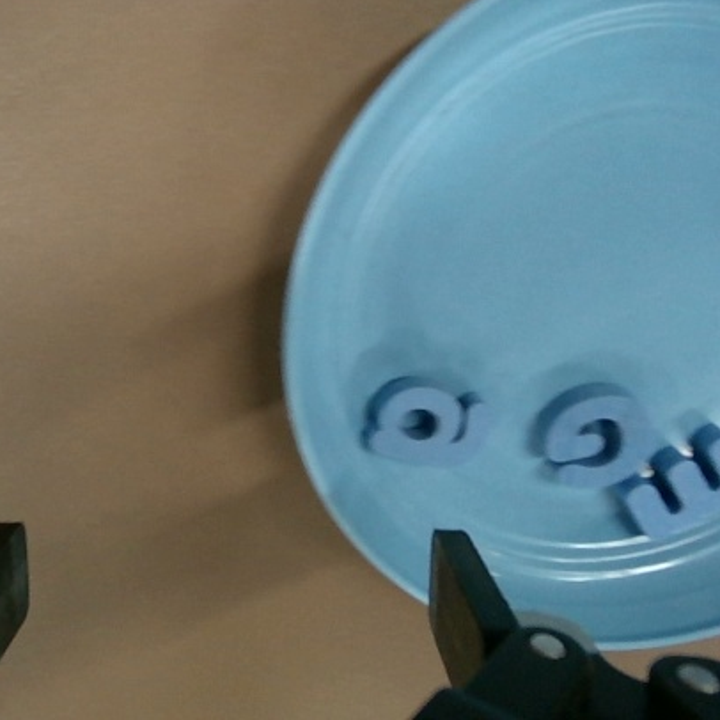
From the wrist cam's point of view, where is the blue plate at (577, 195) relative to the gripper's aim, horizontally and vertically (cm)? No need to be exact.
The in-plane displacement between the gripper axis and the blue plate amounts to 9 cm to the right and 9 cm up.
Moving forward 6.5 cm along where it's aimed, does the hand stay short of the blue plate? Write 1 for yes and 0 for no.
0
